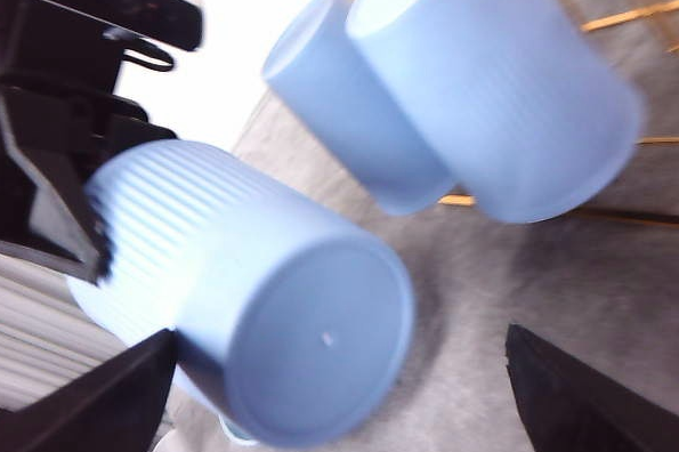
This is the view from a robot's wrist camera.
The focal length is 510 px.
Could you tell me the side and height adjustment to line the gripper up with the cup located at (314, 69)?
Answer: left by 0.014 meters, up by 0.051 meters
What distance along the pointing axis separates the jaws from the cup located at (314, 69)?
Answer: 0.145 meters
